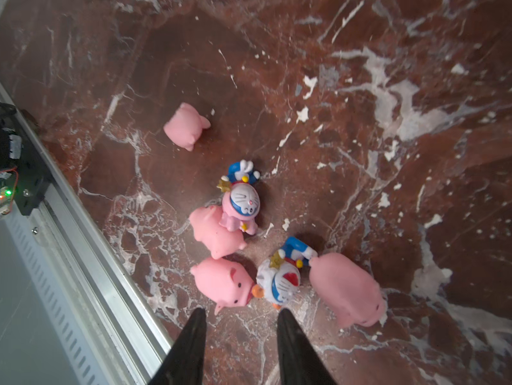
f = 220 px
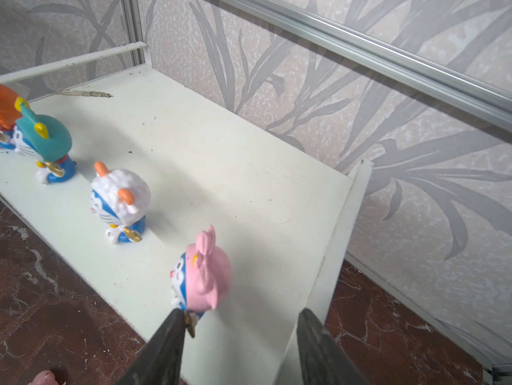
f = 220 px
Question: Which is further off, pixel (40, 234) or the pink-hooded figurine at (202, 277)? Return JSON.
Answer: {"value": "pixel (40, 234)"}

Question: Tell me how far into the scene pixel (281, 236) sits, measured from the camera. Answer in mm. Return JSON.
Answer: {"value_mm": 160}

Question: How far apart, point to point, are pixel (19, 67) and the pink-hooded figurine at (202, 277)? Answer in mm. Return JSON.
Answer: {"value_mm": 758}

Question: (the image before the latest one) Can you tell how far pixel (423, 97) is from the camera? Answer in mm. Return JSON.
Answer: {"value_mm": 151}

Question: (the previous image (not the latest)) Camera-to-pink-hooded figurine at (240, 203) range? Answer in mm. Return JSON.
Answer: {"value_mm": 158}

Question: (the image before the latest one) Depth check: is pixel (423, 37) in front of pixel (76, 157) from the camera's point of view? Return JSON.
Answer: {"value": true}

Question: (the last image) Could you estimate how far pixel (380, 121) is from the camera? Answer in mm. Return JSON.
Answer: {"value_mm": 412}

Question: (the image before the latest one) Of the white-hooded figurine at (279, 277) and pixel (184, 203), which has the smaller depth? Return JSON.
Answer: {"value": "white-hooded figurine at (279, 277)"}

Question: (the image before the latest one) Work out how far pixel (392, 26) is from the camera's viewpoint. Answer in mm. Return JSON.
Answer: {"value_mm": 161}

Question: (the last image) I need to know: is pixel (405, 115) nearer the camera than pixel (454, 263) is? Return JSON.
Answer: {"value": true}

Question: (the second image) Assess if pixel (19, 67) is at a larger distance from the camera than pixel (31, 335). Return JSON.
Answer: {"value": true}

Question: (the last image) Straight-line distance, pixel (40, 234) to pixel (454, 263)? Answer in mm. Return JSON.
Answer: {"value_mm": 633}

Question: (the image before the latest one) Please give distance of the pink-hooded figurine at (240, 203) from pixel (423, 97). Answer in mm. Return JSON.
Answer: {"value_mm": 138}

